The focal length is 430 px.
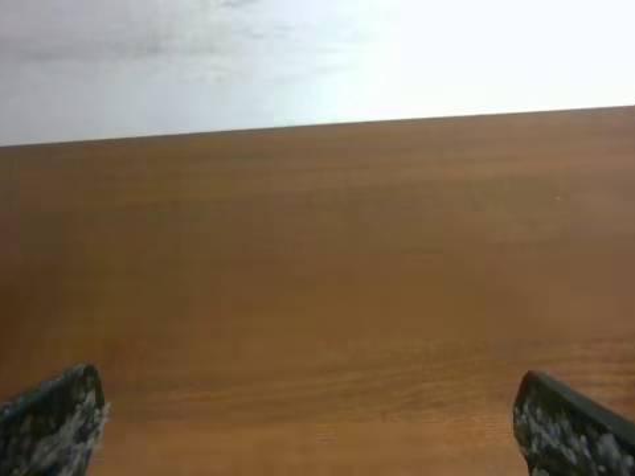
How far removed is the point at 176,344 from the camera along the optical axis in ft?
1.249

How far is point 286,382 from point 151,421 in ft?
0.355

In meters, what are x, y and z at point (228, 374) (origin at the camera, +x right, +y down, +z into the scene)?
(-0.075, 0.114, 0.358)

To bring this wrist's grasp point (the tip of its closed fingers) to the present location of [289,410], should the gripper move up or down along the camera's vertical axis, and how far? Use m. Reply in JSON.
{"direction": "down", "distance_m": 0.101}

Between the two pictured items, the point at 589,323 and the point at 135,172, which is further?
the point at 135,172

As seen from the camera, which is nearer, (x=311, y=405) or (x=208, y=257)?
(x=311, y=405)

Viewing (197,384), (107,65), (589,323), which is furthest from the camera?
(107,65)

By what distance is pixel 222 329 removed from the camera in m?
0.389

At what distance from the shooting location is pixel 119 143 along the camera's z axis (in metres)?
0.614

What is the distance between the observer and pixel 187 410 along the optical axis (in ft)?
1.106

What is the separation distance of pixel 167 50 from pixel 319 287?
0.367 meters

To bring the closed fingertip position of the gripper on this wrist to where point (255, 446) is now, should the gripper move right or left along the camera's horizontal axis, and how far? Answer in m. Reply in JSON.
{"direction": "left", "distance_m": 0.045}

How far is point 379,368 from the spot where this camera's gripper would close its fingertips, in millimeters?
277

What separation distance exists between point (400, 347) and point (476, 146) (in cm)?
33.2

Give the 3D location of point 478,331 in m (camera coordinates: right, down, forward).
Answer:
(0.142, 0.082, 0.378)

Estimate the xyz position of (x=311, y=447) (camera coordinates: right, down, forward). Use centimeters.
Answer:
(-0.4, 15.4, 31.4)

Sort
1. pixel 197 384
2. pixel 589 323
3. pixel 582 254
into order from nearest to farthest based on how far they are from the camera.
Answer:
pixel 197 384
pixel 589 323
pixel 582 254

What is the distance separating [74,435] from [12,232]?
1.684 ft

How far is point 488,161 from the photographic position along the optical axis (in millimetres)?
551

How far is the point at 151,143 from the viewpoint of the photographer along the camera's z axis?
0.611m

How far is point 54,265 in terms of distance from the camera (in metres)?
0.453

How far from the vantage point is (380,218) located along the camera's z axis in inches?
19.11

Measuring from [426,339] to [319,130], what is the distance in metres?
0.355

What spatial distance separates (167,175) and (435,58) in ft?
1.266

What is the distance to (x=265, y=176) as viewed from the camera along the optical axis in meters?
0.547

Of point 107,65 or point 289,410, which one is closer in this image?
point 289,410

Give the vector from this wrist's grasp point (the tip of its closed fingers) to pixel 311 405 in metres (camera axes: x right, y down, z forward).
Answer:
(-0.004, 0.098, 0.242)
